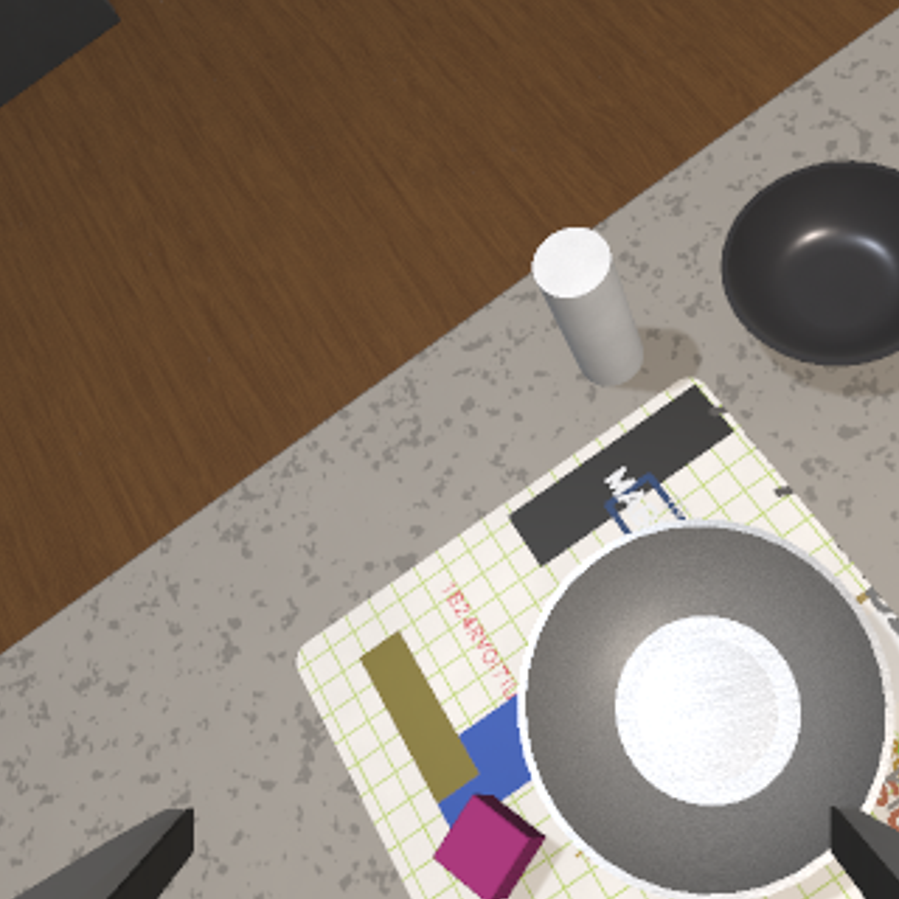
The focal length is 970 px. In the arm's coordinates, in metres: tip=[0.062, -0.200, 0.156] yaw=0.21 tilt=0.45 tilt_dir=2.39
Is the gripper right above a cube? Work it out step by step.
Cube: pixel (490, 847)
Where the gripper would land: (687, 817)
Error right in the image ≈ -0.073 m
Error up in the image ≈ -0.010 m
Image right, in the arm's axes = (cos(yaw), sin(yaw)) = (cos(0.21), sin(0.21)) = (0.978, 0.208)
Image up, in the arm's axes = (-sin(yaw), cos(yaw)) = (-0.208, 0.978)
Move = error right * image right + error up * image up = -0.073 * (0.978, 0.208) + (-0.010) * (-0.208, 0.978) = (-0.069, -0.025) m
New position = tip + move = (0.062, -0.200) + (-0.069, -0.025) = (-0.007, -0.225) m
Length of the move = sqrt((-0.069)^2 + (-0.025)^2) = 0.073 m
Lined up (within 0.02 m)? 0.073 >= 0.02, so no
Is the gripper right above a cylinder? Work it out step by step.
Cylinder: pixel (588, 304)
Where the gripper would land: (687, 817)
Error right in the image ≈ -0.021 m
Error up in the image ≈ 0.189 m
Image right, in the arm's axes = (cos(yaw), sin(yaw)) = (cos(0.21), sin(0.21)) = (0.978, 0.208)
Image up, in the arm's axes = (-sin(yaw), cos(yaw)) = (-0.208, 0.978)
Move = error right * image right + error up * image up = -0.021 * (0.978, 0.208) + 0.189 * (-0.208, 0.978) = (-0.060, 0.180) m
New position = tip + move = (0.062, -0.200) + (-0.060, 0.180) = (0.002, -0.020) m
Length of the move = sqrt((-0.060)^2 + 0.180^2) = 0.190 m
Lined up (within 0.02 m)? 0.190 >= 0.02, so no
